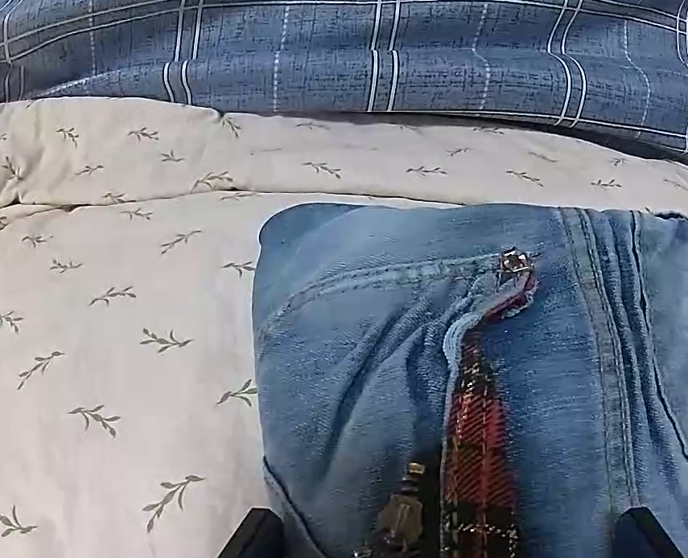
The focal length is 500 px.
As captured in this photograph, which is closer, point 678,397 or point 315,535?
point 315,535

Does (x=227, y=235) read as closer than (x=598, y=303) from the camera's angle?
No

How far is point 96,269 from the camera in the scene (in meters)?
0.253

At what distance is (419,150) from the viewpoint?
1.153 feet

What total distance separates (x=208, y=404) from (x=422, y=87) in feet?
0.918

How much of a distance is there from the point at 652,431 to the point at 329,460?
3.60 inches

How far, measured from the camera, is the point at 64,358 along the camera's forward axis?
0.667 feet

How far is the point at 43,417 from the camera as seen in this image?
17.8 cm

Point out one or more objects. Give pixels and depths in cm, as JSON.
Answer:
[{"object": "cream leaf-print bedspread", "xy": [45, 393], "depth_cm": 18.7}]

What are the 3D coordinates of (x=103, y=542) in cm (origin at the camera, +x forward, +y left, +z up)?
(14.0, 8.9, -8.4)

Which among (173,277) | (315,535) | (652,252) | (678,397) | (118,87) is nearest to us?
(315,535)

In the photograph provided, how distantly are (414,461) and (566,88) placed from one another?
36.4cm

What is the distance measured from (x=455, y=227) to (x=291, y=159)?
0.617ft

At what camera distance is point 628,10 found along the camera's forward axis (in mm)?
370

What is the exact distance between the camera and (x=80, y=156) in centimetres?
33.3

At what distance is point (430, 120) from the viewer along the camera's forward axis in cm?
39.0

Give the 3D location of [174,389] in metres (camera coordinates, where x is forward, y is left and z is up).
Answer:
(0.190, 0.070, -0.041)

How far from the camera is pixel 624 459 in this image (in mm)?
104
